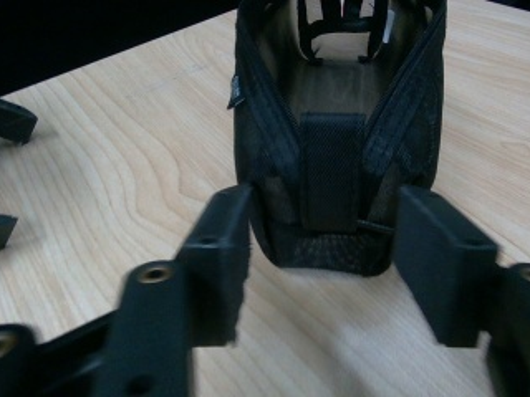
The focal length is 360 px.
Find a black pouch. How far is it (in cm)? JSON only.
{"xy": [340, 159], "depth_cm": 9.8}
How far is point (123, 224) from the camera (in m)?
0.19
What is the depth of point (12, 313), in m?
0.16
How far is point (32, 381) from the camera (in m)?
0.05
